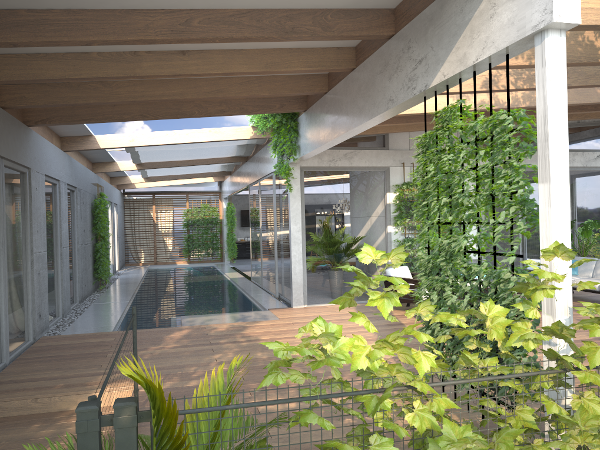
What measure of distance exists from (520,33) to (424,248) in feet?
6.84

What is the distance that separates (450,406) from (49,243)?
317 inches

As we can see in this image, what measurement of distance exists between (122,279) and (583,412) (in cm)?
1564

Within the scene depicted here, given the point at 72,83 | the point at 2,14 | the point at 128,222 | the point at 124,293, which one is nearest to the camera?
the point at 2,14

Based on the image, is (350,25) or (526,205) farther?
(350,25)

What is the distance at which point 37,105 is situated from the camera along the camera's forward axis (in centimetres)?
643

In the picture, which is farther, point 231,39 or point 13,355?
point 13,355

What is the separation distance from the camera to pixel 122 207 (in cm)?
2156

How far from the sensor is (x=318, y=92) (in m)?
7.29

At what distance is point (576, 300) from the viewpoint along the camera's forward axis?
9.79m

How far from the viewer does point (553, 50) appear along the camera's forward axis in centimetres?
312

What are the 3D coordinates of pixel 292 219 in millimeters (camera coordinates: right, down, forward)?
(-132, -99, 9780)

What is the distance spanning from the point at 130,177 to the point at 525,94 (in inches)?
544

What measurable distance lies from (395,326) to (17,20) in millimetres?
6042

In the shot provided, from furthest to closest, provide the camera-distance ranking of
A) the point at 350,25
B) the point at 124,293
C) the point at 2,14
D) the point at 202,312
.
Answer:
the point at 124,293 > the point at 202,312 > the point at 350,25 > the point at 2,14

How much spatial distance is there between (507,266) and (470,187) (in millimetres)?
648

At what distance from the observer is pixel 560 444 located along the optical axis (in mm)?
2098

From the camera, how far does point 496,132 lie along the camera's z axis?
369 cm

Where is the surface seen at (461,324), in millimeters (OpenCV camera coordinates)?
(792, 488, 2561)

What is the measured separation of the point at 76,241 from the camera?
11.0m

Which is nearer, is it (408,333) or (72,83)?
(408,333)

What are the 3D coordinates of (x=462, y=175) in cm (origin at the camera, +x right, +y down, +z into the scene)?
(129, -39, 414)

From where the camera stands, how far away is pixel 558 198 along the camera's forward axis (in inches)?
123
